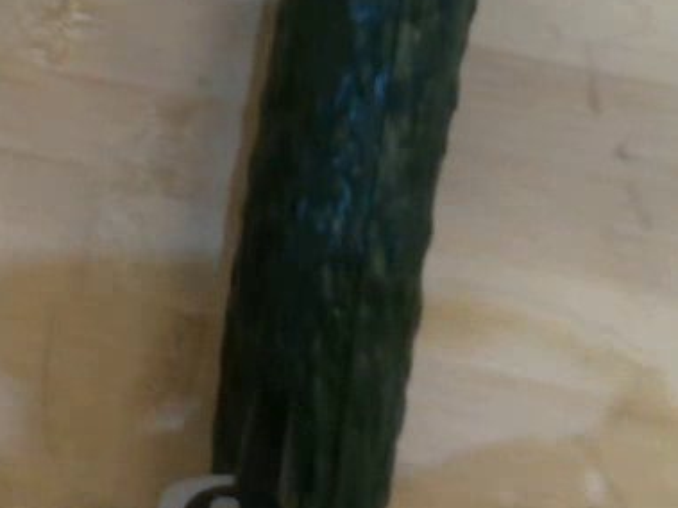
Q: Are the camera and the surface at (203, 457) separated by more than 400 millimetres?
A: No
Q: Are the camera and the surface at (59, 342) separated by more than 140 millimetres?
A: Yes
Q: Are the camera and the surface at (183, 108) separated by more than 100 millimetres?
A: Yes
